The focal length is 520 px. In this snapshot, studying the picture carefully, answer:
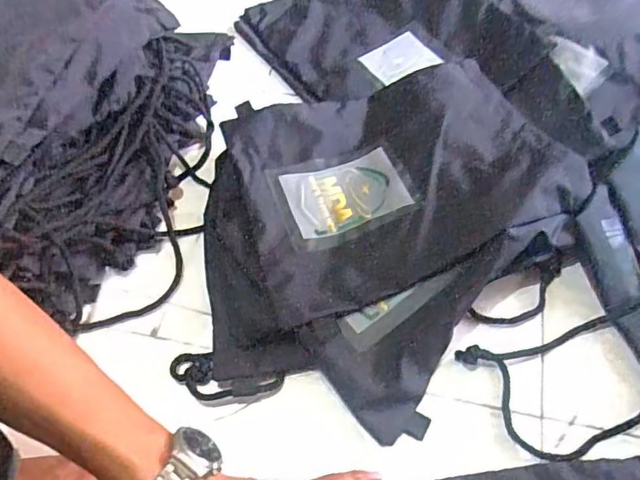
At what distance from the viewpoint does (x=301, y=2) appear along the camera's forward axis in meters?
0.797

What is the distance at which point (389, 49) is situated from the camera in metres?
0.739

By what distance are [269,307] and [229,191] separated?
154mm

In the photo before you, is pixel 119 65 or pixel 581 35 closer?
pixel 119 65

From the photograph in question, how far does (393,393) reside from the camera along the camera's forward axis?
493 mm

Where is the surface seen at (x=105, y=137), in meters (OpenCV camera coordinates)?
(-0.247, -0.118, 0.598)

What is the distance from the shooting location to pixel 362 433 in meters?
0.483

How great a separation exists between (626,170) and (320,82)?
42.3 cm

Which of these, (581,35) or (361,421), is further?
(581,35)

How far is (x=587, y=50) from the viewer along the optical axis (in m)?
0.667

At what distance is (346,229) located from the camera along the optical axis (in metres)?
0.576

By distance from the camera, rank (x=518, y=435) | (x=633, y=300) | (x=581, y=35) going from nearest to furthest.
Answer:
(x=518, y=435) < (x=633, y=300) < (x=581, y=35)

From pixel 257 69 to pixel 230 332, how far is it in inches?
16.36

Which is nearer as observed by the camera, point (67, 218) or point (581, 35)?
point (67, 218)

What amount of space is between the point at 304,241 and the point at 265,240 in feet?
0.141

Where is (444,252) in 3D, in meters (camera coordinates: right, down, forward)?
(0.128, 0.013, 0.534)

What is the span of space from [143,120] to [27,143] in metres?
0.146

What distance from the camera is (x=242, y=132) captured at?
629mm

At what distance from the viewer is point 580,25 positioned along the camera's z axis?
2.236ft

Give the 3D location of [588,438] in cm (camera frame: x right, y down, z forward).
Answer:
(24.0, 17.7, 46.5)

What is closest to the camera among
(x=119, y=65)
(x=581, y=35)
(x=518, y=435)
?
(x=518, y=435)

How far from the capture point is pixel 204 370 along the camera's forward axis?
51.8cm

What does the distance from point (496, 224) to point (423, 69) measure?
0.839 ft
